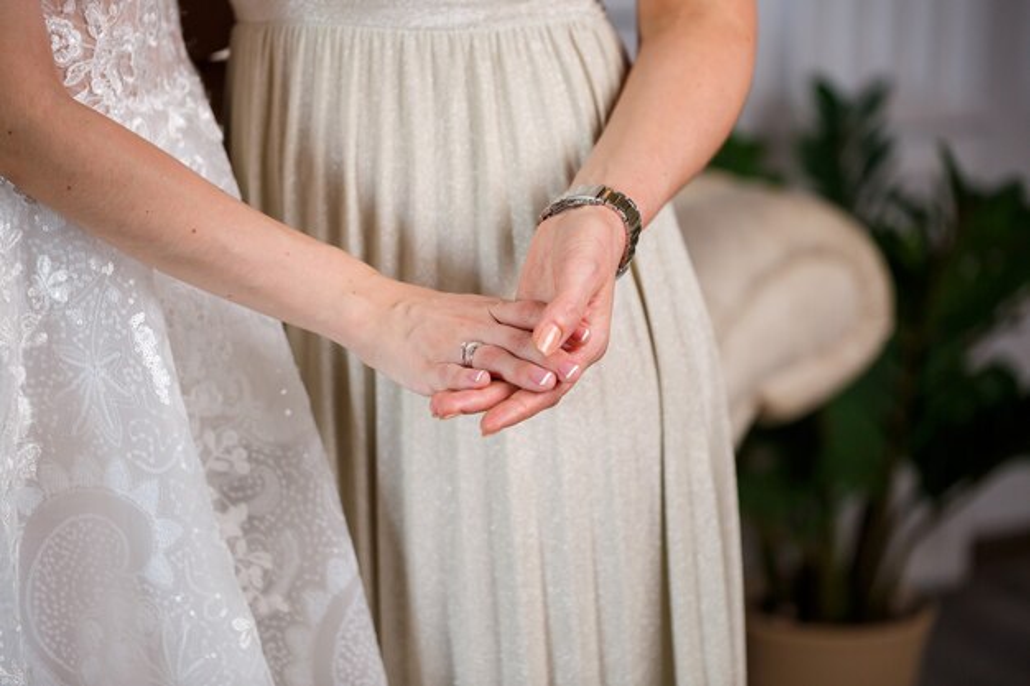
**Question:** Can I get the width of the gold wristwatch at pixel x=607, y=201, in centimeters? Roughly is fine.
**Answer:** Somewhere near 6 centimeters.

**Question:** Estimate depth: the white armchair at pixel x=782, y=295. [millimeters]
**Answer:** Approximately 2935 millimeters.

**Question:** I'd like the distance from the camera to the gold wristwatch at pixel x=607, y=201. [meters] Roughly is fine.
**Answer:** The depth is 1.72 meters.

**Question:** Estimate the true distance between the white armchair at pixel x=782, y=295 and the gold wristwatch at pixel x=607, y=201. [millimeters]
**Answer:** Straight line: 1245 millimeters.

